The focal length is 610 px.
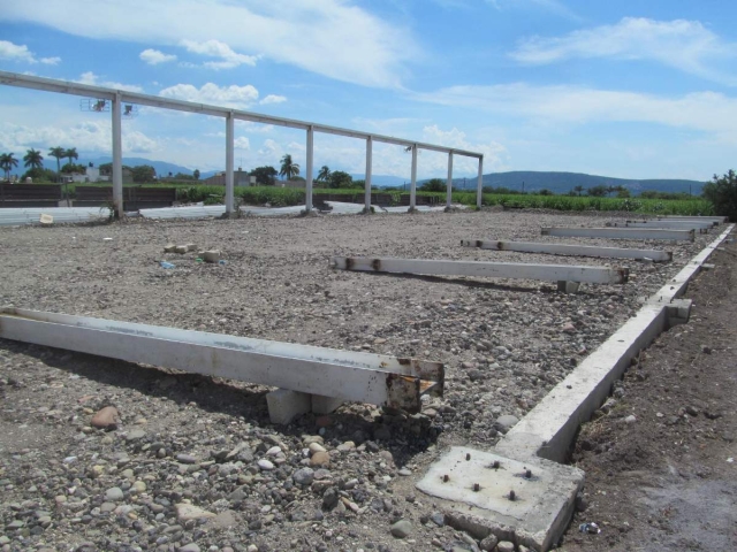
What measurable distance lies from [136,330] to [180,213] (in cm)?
1375

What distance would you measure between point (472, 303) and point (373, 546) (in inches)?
154

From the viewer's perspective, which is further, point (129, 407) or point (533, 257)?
point (533, 257)

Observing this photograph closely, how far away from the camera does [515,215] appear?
27.2 m

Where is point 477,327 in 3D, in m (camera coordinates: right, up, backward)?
(0.85, -0.40, -4.73)

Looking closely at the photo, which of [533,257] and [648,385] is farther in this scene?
[533,257]

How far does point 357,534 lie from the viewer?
204 cm

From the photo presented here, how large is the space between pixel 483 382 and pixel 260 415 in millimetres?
1327

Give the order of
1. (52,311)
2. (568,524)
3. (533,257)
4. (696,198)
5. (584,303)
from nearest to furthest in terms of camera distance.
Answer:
(568,524)
(52,311)
(584,303)
(533,257)
(696,198)

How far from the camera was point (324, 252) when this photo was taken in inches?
370

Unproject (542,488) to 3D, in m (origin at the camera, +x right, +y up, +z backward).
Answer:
(0.66, -0.80, -2.29)

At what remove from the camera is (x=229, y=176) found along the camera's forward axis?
17688mm

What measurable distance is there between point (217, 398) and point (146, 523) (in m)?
1.08

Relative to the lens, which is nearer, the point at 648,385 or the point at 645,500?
the point at 645,500

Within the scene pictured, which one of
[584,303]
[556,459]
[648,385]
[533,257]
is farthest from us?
[533,257]

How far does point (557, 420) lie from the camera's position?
2.90 meters

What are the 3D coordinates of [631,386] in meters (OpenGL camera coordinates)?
(1.66, -0.70, -3.83)

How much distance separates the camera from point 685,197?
4609 cm

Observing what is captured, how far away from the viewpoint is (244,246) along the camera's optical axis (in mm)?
9938

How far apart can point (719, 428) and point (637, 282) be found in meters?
4.38

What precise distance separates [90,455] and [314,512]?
1.05 metres

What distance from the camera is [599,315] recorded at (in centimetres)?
539

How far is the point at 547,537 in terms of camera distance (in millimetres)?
2031
